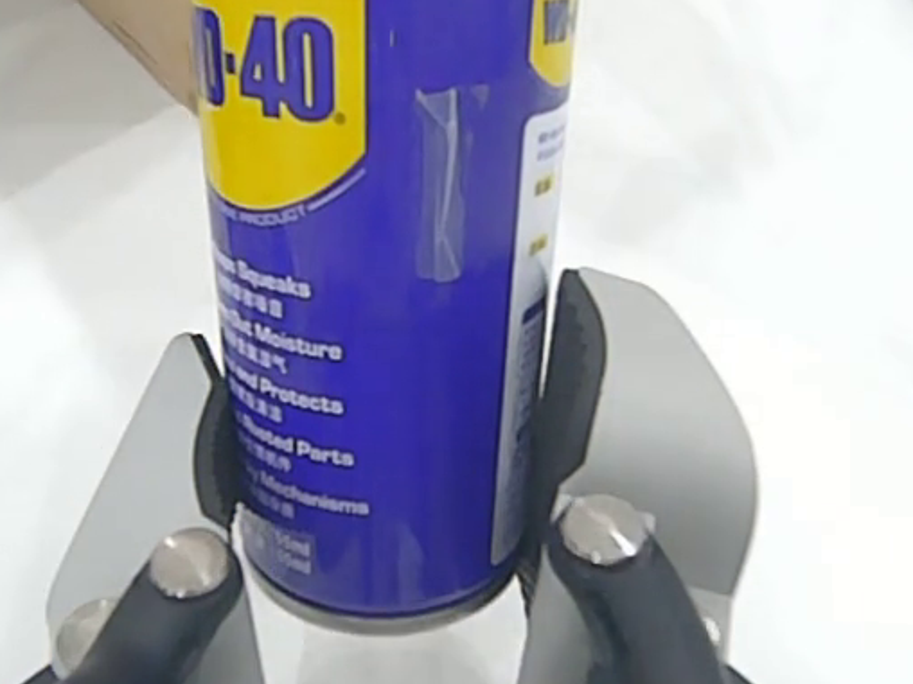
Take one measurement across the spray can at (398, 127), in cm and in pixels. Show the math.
True span ≈ 3.8 cm
Endpoints: (201, 118), (565, 135)
Span in the image = √((565 - 201)² + (135 - 118)²) = 364 px
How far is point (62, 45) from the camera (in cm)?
32.3
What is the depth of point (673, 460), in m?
0.09
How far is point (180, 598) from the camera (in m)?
0.08
